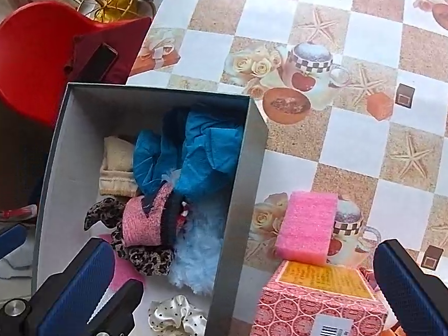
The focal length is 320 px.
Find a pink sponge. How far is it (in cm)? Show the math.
Position in the image: (303, 240)
Edges: (283, 221), (332, 231)
Size in pixels = √((332 - 283)² + (231 - 221)²) = 50 px
Physical size ≈ 4.5 cm
Distance = focal length · physical size / size in pixels = 320 · 4.5 / 50 = 28.8 cm
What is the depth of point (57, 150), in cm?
29.6
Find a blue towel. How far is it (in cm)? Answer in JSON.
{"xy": [198, 143], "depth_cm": 26.0}
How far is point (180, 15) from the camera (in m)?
0.394
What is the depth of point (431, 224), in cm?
28.2
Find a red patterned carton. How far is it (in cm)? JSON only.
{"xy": [320, 318], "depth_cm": 15.8}
